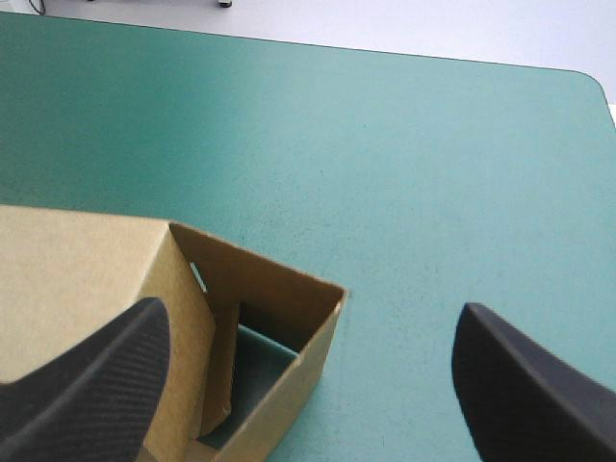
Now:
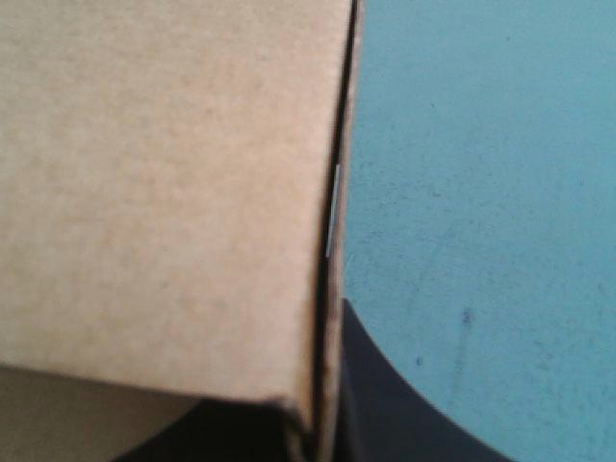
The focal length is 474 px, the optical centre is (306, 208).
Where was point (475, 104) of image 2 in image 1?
[347, 168]
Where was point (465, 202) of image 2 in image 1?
[345, 227]
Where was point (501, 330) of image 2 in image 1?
[370, 298]
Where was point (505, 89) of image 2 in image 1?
[364, 157]
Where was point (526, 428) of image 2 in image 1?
[387, 350]
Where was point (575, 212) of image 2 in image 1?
[409, 225]
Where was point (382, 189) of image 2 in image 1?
[294, 225]
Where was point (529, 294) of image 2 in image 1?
[385, 275]
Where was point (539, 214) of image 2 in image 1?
[388, 229]
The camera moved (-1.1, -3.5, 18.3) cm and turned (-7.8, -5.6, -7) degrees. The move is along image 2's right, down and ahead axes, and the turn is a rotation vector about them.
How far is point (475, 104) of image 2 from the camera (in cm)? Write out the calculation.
In image 1: (347, 168)
Lens distortion: small
Corrected for the turn = (347, 168) rotated by (7.8, 5.6, 7) degrees = (404, 109)
Parallax in x = 404 - 475 = -71 px
Pixels from centre = 404 - 306 = 98 px
Depth = (focal length · move right - pixels from centre · move ahead) / parallax = (474 · (-1.1) - 98 · 18.3) / (-71) = (-521.4 - 1793.4) / (-71) = -2314.8 / (-71) = 32.6 cm
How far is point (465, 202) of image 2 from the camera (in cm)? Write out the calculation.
In image 1: (345, 227)
Lens distortion: small
Corrected for the turn = (345, 227) rotated by (7.8, 5.6, 7) degrees = (394, 170)
Parallax in x = 394 - 465 = -71 px
Pixels from centre = 394 - 306 = 88 px
Depth = (focal length · move right - pixels from centre · move ahead) / parallax = (474 · (-1.1) - 88 · 18.3) / (-71) = (-521.4 - 1610.4) / (-71) = -2131.8 / (-71) = 30.0 cm
